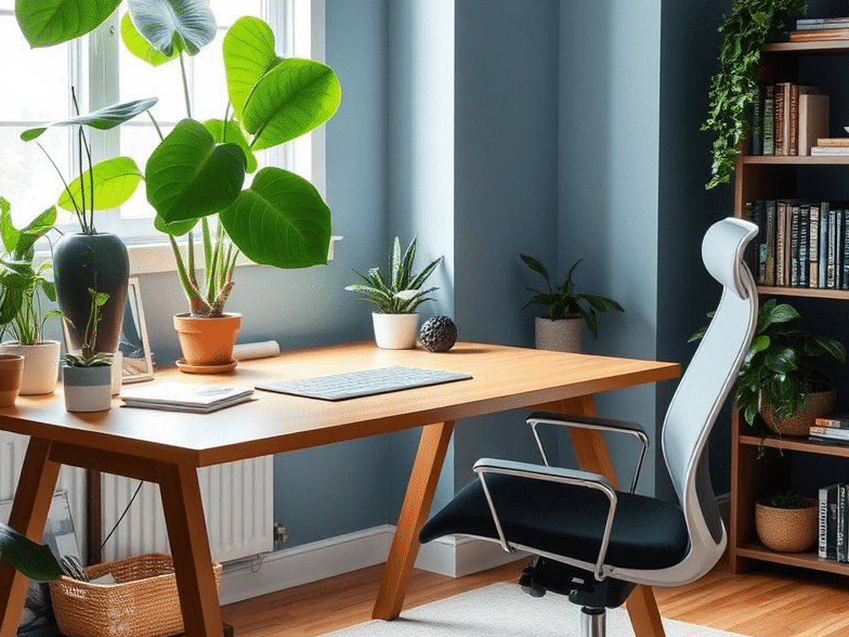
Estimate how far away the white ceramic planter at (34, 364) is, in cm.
334.2
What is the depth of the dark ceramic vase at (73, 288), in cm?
326.4
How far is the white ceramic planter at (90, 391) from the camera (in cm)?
311.7
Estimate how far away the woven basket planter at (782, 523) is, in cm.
456.6
